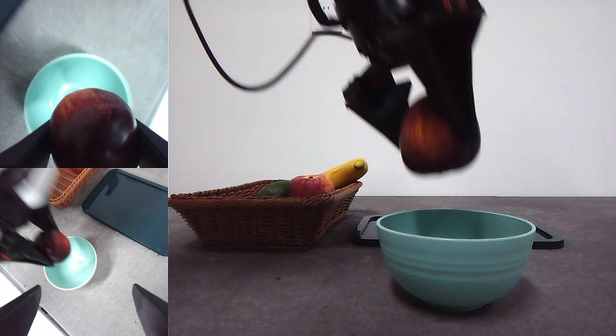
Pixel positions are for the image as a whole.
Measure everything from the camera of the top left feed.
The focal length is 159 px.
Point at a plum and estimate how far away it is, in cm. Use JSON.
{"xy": [93, 129], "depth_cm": 8.6}
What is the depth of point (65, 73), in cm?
22.1
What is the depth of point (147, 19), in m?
0.270
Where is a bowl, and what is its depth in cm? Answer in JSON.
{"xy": [73, 80], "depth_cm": 23.4}
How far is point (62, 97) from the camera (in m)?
0.231
